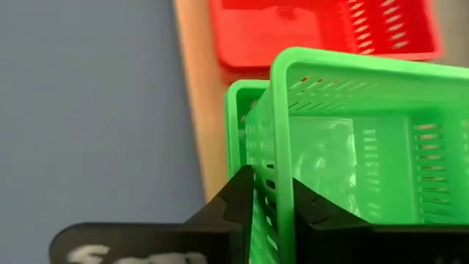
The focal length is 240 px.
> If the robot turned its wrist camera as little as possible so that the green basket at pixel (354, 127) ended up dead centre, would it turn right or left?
right
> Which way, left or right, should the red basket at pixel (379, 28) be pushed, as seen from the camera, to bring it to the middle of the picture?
left
